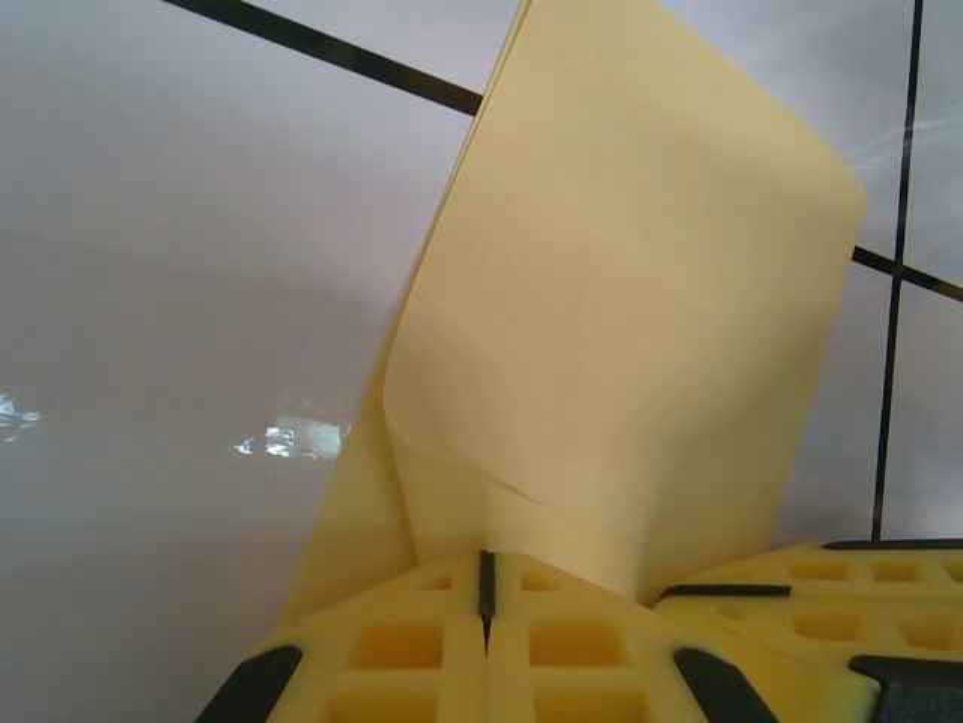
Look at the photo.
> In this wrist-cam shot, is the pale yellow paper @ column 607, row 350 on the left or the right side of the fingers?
right
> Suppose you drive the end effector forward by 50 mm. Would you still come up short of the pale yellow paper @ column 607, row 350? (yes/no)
no
